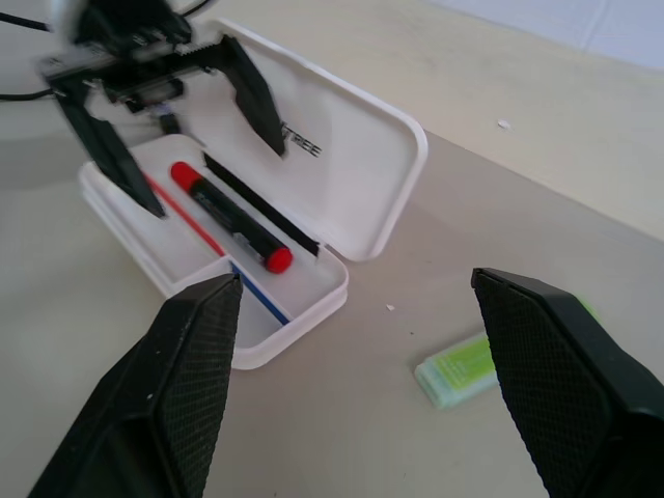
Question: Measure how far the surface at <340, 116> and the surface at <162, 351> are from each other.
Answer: 19.6 centimetres

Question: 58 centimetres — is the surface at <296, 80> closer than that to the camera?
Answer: yes

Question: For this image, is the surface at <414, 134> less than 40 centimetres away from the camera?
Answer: yes

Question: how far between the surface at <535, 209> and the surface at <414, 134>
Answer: 17.3 centimetres

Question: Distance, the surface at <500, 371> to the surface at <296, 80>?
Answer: 21.6 centimetres

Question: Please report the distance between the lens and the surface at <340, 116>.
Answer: 23.5 centimetres

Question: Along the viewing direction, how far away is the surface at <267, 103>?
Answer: 22.9 centimetres

